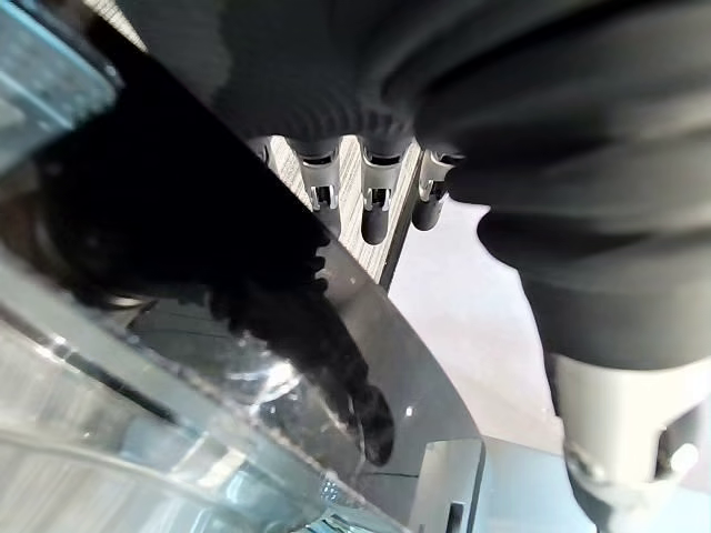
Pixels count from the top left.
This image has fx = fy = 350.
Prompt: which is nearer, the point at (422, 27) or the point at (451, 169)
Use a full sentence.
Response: In this photo, of the point at (422, 27) and the point at (451, 169), the one closer to the camera is the point at (422, 27).

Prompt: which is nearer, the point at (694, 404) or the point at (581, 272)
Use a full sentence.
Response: In this photo, of the point at (694, 404) and the point at (581, 272), the one closer to the camera is the point at (581, 272).

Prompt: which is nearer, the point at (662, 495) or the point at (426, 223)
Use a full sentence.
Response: In this photo, of the point at (662, 495) and the point at (426, 223), the one closer to the camera is the point at (662, 495).

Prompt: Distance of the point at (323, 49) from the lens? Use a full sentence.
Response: By my estimate, the point at (323, 49) is 7.8cm from the camera.

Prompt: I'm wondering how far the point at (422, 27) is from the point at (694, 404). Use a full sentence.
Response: A string stretched from the point at (694, 404) to the point at (422, 27) would measure 11.0cm.

